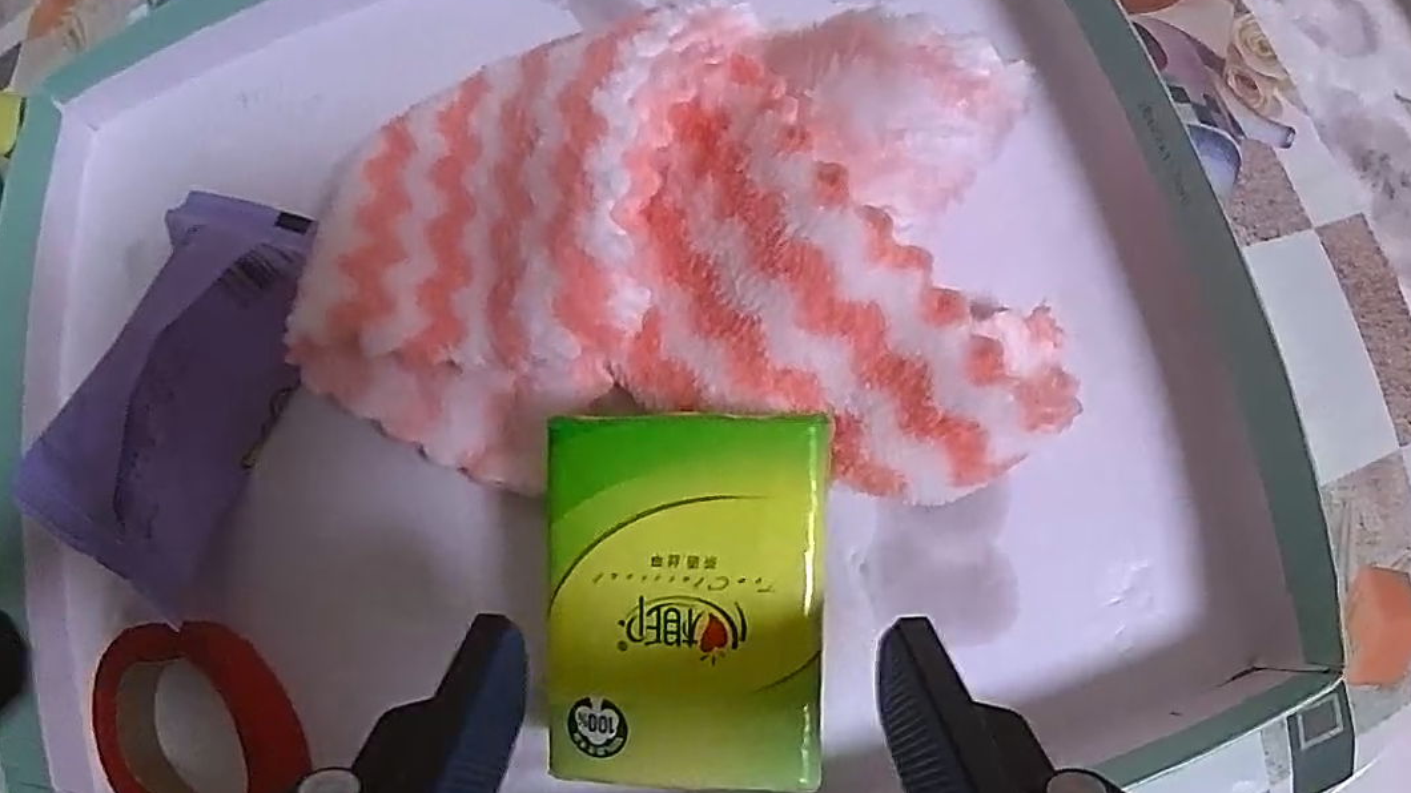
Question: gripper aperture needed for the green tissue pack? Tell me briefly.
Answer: 1.8 in

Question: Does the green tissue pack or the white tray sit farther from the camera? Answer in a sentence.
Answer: I think the white tray.

